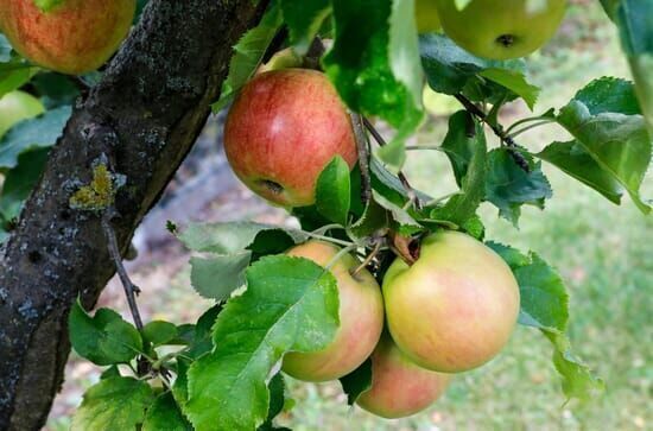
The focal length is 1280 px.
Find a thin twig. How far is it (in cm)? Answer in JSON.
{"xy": [120, 267], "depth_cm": 77.4}
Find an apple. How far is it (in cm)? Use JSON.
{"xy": [451, 303], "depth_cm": 64.5}
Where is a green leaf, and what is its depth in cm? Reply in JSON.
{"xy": [550, 317], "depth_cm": 71.8}
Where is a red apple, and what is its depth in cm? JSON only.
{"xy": [350, 318], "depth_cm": 64.8}
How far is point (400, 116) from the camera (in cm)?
48.4
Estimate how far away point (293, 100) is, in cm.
70.1
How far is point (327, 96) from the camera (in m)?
0.705
